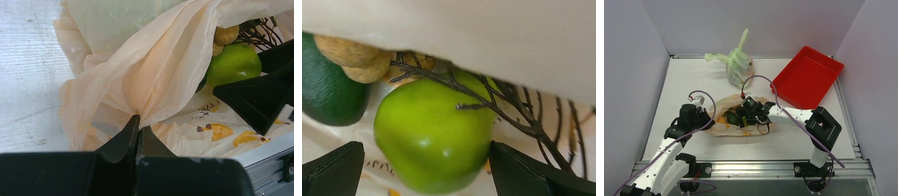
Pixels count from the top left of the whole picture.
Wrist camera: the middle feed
**how far in front of the tool tip is the dark green fruit at x=314, y=82, along the approach**
About 1.8 cm

**How far is the dark branching twig at x=537, y=128 laterally from where the fingertips are?**
6.6 cm to the right

**does the tool need to go right to center on the dark green fruit at x=314, y=82
True or false?**
False

